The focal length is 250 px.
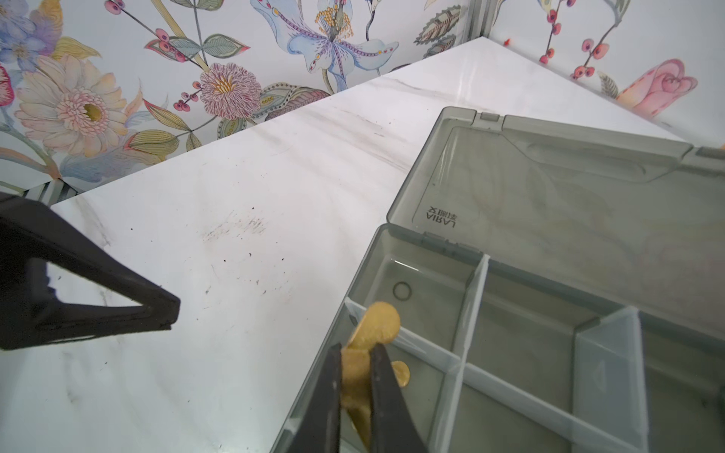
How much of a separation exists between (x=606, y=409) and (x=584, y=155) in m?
0.222

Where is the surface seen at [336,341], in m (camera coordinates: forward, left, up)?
(0.163, 0.011, -0.077)

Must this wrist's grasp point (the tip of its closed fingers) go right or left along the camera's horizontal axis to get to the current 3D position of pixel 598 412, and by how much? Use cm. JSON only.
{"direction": "right", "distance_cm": 13.5}

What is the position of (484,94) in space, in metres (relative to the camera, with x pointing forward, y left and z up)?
(0.348, -0.181, 0.153)

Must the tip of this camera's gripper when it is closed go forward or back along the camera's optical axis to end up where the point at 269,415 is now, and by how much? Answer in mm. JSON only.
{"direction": "forward", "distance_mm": 86}

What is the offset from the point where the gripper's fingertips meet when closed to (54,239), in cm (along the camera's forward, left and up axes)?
(1.7, 12.9, 3.9)

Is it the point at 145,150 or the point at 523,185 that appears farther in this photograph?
the point at 145,150

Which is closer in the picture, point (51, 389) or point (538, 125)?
point (51, 389)

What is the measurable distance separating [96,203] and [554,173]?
0.549 metres

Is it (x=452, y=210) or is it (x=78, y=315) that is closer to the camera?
(x=78, y=315)

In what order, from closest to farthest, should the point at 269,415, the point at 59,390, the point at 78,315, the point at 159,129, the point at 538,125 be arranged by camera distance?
1. the point at 78,315
2. the point at 269,415
3. the point at 59,390
4. the point at 538,125
5. the point at 159,129

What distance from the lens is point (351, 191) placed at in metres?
0.285

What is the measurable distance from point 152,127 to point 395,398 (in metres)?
0.484

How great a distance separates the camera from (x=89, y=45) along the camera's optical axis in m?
0.307

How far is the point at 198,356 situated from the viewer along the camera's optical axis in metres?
0.210

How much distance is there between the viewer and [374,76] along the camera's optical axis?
473mm

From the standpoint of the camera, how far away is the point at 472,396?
0.166 m

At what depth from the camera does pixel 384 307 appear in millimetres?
99

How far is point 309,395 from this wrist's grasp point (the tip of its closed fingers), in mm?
73

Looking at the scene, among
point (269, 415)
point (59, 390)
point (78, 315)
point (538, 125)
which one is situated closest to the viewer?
point (78, 315)

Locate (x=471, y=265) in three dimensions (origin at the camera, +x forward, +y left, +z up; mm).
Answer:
(178, -83, -34)

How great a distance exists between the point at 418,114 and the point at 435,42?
8.89 inches

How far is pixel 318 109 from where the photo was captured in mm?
384

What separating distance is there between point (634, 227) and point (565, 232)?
0.053m

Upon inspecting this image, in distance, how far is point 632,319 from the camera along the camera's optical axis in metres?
0.136

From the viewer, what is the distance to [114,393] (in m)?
0.203

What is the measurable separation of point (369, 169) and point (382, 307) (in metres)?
0.218
